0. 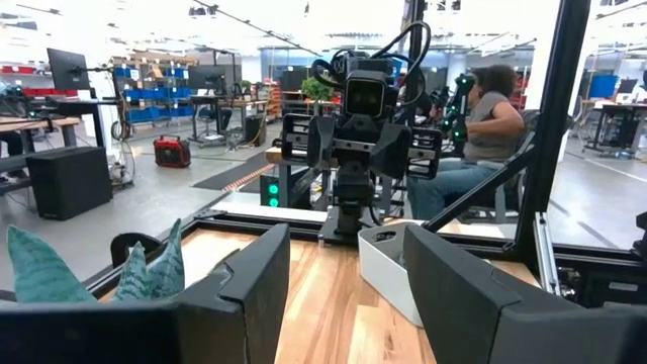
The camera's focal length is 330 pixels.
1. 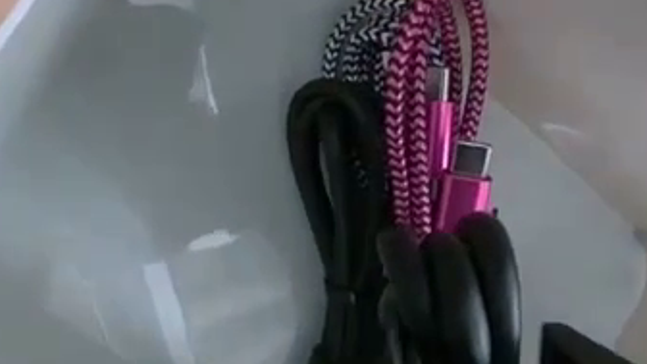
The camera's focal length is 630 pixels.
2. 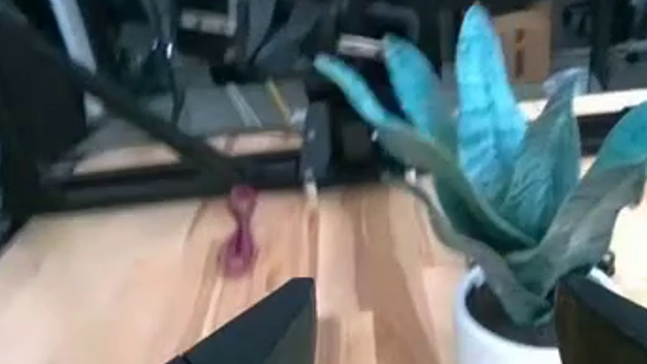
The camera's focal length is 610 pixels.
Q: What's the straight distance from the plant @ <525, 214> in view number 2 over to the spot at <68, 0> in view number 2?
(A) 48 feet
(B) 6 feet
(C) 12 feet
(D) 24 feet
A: C
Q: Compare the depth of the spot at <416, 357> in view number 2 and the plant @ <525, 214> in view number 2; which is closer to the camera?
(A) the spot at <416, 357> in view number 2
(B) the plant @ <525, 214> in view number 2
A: B
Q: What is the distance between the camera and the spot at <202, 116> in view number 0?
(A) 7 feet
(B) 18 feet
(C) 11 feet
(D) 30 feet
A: B
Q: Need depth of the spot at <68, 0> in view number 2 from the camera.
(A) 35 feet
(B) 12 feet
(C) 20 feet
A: B
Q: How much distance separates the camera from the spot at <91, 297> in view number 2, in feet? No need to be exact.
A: 2 feet
